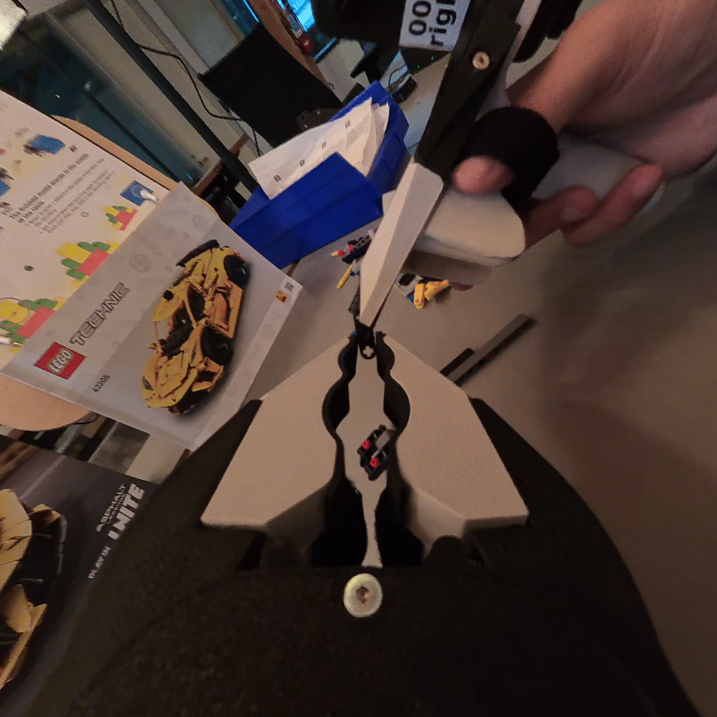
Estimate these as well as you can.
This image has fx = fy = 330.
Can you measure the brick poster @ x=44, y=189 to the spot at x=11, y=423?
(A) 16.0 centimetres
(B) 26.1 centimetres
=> B
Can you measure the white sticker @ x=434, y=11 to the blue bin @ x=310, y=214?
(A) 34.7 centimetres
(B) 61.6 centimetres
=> A
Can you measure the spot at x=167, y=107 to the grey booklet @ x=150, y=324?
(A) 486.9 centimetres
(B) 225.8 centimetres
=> A
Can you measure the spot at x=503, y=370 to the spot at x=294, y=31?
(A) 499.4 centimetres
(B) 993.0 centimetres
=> A
